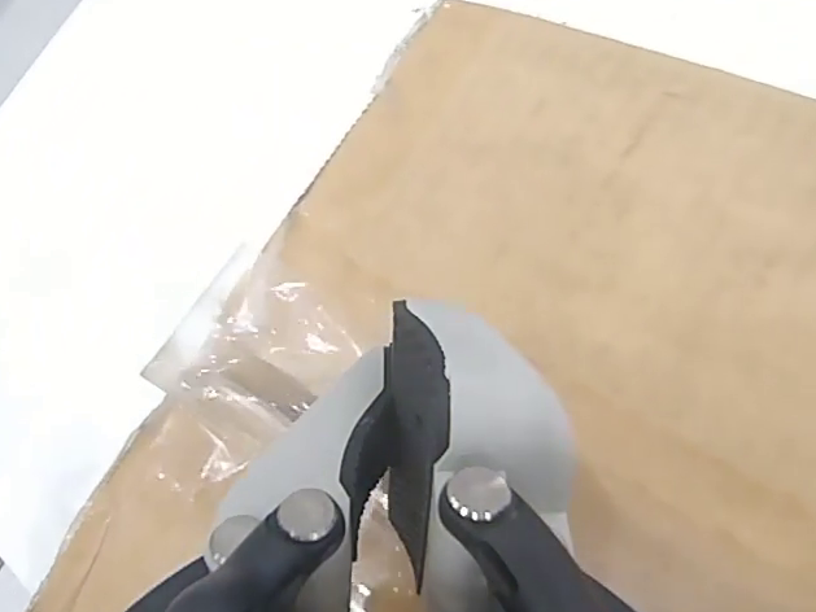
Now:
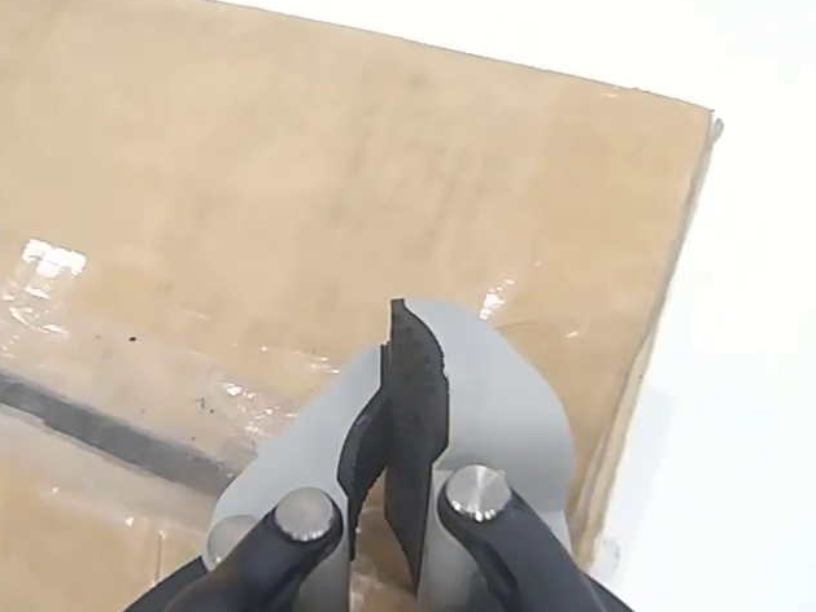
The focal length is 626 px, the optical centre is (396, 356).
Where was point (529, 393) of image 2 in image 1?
moved
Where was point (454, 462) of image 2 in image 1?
moved
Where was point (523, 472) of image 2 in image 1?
moved
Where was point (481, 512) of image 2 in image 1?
moved
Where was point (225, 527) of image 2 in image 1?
on the gripper
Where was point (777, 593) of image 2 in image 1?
out of view
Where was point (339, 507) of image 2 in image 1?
on the gripper
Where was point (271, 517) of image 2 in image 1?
on the gripper
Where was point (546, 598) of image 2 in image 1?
on the gripper
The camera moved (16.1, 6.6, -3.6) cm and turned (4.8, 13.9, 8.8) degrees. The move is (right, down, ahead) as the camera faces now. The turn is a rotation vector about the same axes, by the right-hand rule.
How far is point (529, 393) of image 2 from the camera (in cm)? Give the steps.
Match in image 1: it moved, so can't triangulate
Depth ≈ 9.8 cm
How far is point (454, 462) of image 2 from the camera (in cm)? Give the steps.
Match in image 1: it moved, so can't triangulate
Depth ≈ 9.3 cm
